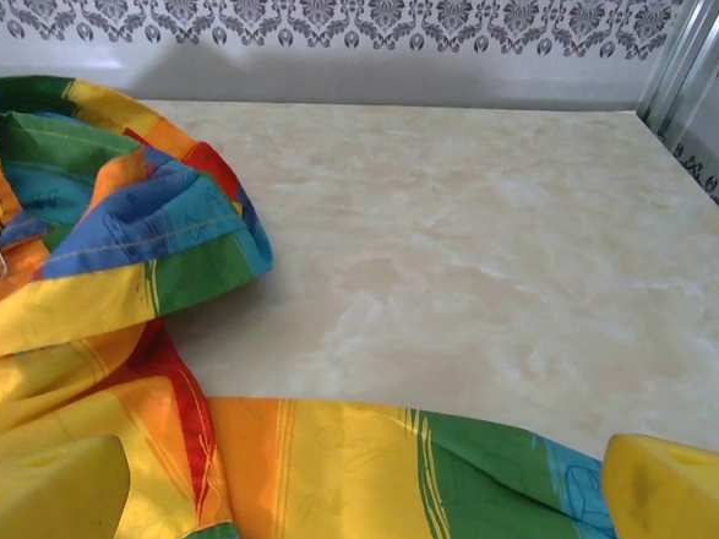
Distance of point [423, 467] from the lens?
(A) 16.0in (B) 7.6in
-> (B)
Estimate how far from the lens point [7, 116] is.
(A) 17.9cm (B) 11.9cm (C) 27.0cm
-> (C)
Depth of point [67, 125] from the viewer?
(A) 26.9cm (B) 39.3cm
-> (A)
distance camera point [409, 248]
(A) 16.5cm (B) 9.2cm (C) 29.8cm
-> (C)
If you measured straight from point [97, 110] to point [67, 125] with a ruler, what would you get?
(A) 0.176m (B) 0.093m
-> (B)
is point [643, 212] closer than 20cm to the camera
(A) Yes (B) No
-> (B)
